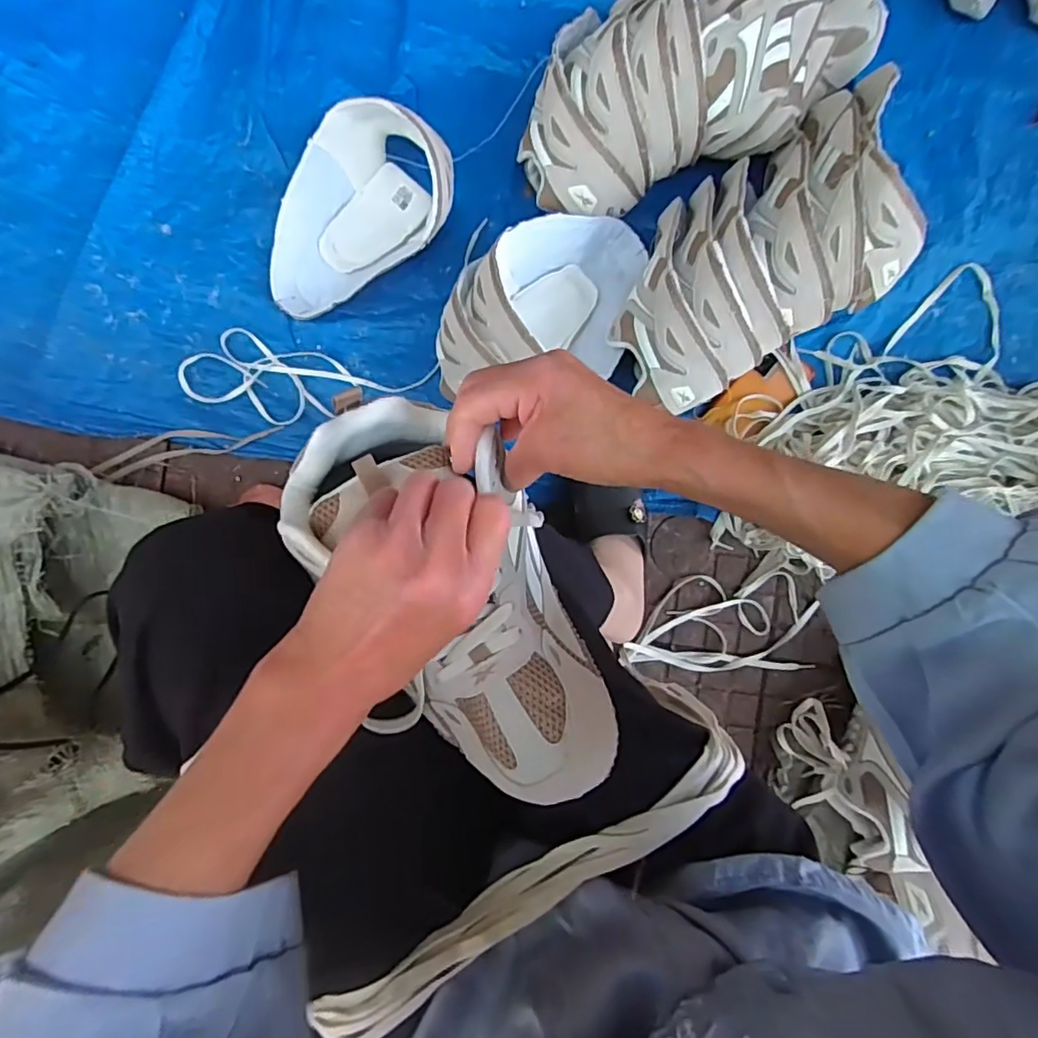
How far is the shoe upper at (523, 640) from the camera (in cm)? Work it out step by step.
Opposite edges: (361, 405), (541, 805)
Real size ≈ 24.4 cm
Size in the image = √((541 − 361)² + (805 − 405)²) = 439 px
Focal length ≈ 590 px
Distance = focal length × real size / size in the image = 590 × 24.4 / 439 = 32.8 cm
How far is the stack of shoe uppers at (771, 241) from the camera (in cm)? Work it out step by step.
Opposite edges: (892, 64), (636, 394)
Real size ≈ 43.6 cm
Size in the image = √((892 − 636)² + (394 − 64)²) = 418 px
Distance = focal length × real size / size in the image = 590 × 43.6 / 418 = 61.5 cm
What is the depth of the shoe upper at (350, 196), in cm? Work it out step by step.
Opposite edges: (404, 106), (304, 320)
Real size ≈ 26.0 cm
Size in the image = √((404 − 304)² + (320 − 106)²) = 236 px
Distance = focal length × real size / size in the image = 590 × 26.0 / 236 = 65.0 cm
